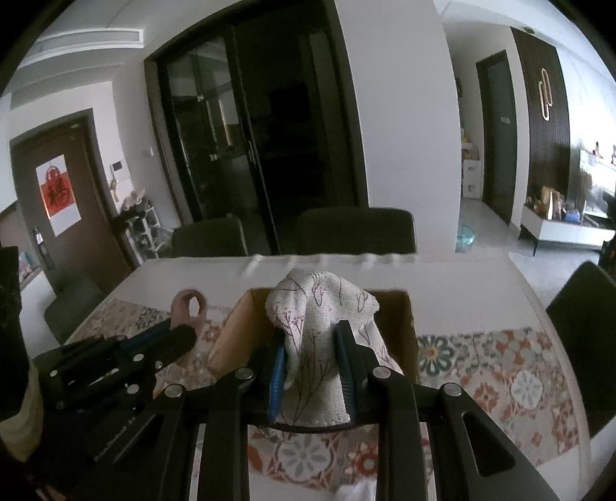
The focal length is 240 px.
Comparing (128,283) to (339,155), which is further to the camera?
(339,155)

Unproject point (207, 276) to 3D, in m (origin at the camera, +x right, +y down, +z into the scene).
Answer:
(-0.338, 0.034, 0.719)

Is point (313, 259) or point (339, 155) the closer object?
point (313, 259)

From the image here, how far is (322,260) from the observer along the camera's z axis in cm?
68.7

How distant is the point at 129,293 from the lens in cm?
71.6

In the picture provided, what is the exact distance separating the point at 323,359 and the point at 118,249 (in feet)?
8.414

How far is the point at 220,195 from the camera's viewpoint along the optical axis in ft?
5.818

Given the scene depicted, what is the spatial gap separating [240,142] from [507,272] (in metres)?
1.701

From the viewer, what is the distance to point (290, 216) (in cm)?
175.9

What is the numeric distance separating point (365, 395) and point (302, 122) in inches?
64.16

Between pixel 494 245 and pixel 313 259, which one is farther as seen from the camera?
pixel 494 245

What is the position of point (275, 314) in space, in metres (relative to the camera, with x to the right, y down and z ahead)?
(-0.016, 0.022, 0.103)

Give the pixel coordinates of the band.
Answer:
[189,305]

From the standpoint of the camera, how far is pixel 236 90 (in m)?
1.250

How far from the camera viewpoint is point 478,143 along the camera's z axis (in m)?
2.449

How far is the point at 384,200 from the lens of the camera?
1.370 meters

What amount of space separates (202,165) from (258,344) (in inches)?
69.61

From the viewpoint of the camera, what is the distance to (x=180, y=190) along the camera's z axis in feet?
5.747
